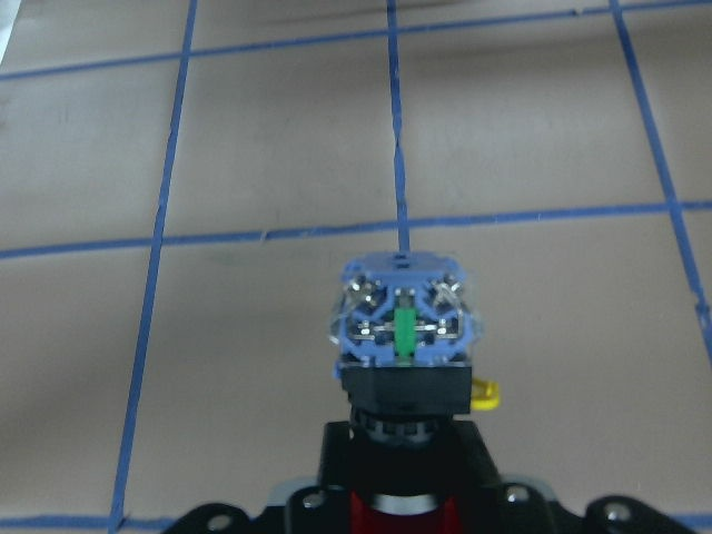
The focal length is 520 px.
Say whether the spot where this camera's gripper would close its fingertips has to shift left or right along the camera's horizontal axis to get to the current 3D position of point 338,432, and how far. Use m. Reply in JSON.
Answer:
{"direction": "left", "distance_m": 0.018}

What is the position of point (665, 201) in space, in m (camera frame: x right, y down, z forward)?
(0.273, -0.060, 0.458)

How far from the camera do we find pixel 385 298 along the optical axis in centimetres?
12.7

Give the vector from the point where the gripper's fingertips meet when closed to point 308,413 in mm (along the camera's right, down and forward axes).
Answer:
(-54, 60, 261)

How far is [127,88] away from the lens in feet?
1.914

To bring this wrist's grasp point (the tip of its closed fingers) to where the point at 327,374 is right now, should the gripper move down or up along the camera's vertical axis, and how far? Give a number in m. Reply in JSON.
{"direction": "down", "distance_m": 0.031}

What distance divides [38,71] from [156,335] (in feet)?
1.264

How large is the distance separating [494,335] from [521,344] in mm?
22

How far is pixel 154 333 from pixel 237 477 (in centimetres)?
15.0

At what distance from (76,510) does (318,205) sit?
32.8cm

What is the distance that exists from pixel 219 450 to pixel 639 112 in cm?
49.1

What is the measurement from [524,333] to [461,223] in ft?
0.374

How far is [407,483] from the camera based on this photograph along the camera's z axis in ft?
0.434

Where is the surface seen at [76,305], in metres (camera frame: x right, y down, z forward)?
(-0.266, 0.034, 0.485)

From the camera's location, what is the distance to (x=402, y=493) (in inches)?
5.17

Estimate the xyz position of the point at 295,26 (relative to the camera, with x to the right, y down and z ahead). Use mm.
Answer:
(-73, -278, 590)

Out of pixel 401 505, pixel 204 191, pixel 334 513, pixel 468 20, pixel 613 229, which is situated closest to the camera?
pixel 334 513

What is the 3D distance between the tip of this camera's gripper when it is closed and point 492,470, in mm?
39

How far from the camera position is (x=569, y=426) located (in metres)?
0.395

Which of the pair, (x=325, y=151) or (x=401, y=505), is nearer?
(x=401, y=505)

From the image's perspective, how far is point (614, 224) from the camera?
0.455 metres

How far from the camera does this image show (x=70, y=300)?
1.599 ft

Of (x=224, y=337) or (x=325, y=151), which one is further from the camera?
(x=325, y=151)

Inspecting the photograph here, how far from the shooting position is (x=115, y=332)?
1.539 ft

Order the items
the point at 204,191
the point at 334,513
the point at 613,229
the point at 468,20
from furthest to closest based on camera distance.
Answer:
the point at 468,20
the point at 204,191
the point at 613,229
the point at 334,513

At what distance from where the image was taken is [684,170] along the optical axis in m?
0.467

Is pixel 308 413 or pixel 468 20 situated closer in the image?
pixel 308 413
